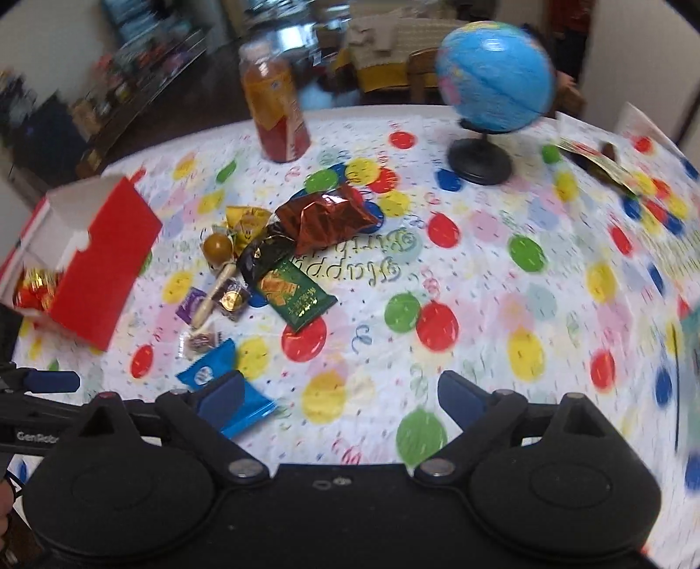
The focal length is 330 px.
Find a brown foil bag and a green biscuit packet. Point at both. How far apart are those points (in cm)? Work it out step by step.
Brown foil bag: pixel (319, 220), depth ≈ 33.2 cm
Green biscuit packet: pixel (297, 299), depth ≈ 32.1 cm
Difference across the image ≈ 8.4 cm
Depth difference = 33.2 − 32.1 = 1.1 cm
Total distance = √(difference across the image² + depth difference²) = √(8.4² + 1.1²) = 8.5 cm
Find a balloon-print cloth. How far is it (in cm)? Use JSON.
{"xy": [538, 287], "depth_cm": 30.1}
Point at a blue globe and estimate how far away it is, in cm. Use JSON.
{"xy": [494, 72], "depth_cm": 23.8}
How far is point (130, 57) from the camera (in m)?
2.067
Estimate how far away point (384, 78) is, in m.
1.601
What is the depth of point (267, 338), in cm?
31.8
